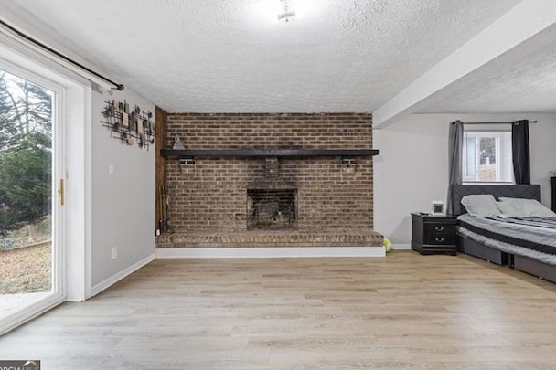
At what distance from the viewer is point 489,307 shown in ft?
8.59

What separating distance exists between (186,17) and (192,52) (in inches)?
22.1

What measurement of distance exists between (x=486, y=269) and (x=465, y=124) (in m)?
2.61

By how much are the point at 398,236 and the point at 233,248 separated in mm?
2809

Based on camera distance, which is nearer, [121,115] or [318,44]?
[318,44]

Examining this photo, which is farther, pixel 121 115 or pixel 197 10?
pixel 121 115

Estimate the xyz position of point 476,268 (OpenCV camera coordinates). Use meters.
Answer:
(2.60, 1.09, 3.85)

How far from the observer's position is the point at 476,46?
7.85 ft

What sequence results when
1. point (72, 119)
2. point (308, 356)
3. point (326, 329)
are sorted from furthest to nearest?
point (72, 119) → point (326, 329) → point (308, 356)

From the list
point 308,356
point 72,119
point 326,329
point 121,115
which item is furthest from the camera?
point 121,115

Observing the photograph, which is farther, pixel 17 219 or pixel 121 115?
pixel 121 115

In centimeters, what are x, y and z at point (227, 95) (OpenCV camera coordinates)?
(-68, -119, 390)

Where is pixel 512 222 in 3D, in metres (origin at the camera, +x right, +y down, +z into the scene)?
(3.21, 0.51, 4.03)

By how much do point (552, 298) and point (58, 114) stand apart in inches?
197

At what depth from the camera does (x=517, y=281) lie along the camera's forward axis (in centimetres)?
330

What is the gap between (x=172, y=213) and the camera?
16.0 ft

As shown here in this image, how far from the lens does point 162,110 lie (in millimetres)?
4685

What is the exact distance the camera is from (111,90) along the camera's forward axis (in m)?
3.18

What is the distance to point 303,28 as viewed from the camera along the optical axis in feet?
7.35

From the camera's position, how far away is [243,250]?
449 cm

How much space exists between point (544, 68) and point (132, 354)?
15.0 ft

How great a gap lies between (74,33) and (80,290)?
2265 mm

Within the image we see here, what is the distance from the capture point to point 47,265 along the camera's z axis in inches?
104
